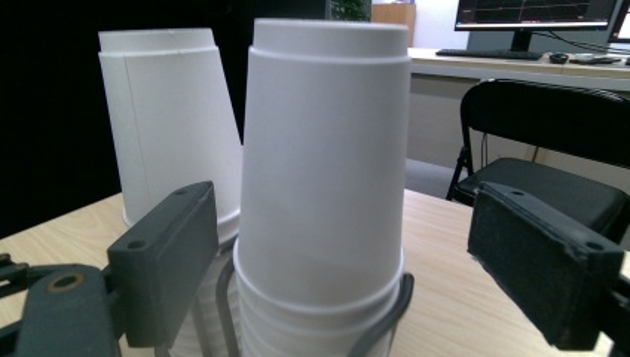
Q1. How far from the camera would you say the top cup seen at (327, 149) is? Answer in cm. Number only.
A1. 11.0

Q2. please estimate depth for the spot at pixel (612, 275)
Answer in cm. Number only.
A2. 6.2

Q3. What distance separates the spot at pixel (327, 228) from the camera? Answer in cm. Number only.
A3. 12.1

